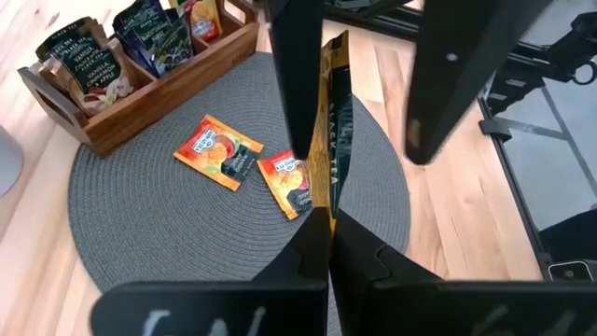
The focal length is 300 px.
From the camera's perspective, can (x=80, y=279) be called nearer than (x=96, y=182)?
Yes

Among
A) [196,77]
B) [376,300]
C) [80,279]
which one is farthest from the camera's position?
[196,77]

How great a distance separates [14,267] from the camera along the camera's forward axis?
240 millimetres

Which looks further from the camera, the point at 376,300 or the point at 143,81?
the point at 143,81

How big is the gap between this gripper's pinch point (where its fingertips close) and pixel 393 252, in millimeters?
39

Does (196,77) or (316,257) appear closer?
(316,257)

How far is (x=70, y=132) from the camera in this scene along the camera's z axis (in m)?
0.293

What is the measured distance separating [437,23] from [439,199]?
0.355 metres

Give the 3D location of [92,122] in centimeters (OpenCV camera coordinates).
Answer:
(-18.3, -4.2, 26.3)

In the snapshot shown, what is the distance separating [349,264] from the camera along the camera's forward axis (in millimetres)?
74

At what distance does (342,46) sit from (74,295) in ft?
0.930

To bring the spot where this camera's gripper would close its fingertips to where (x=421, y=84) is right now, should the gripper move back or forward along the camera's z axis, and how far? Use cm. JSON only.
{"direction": "back", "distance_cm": 1.8}

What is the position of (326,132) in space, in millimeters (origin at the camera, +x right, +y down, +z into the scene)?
(9, -13, 104)

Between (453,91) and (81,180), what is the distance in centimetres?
32.2

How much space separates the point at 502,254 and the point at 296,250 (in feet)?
1.384

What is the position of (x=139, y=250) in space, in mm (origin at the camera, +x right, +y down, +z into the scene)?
(-146, 72, 270)

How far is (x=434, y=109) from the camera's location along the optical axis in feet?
0.285

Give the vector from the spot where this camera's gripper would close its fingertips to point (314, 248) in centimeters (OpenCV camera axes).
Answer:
(-0.7, 0.0, -3.6)

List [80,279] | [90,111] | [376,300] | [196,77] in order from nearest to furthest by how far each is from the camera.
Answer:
1. [376,300]
2. [80,279]
3. [90,111]
4. [196,77]

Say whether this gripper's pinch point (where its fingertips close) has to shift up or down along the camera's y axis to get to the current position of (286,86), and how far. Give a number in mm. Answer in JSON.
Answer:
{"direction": "up", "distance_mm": 39}

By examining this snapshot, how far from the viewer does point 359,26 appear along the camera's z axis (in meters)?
0.526

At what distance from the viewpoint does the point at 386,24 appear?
527mm

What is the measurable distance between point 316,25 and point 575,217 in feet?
1.850

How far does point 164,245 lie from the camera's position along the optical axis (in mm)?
278

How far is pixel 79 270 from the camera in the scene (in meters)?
0.251

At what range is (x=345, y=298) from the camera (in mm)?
79

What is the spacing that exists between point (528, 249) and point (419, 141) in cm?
43.2
